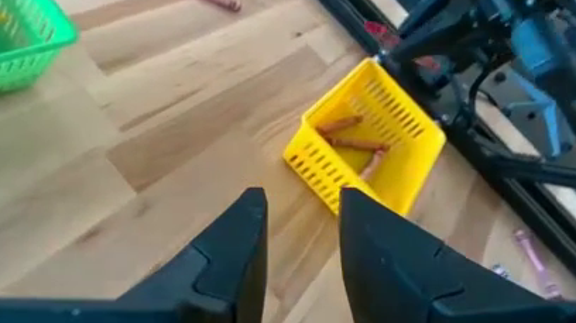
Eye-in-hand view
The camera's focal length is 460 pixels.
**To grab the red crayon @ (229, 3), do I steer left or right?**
left

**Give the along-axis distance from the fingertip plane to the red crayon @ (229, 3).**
~15.6 inches

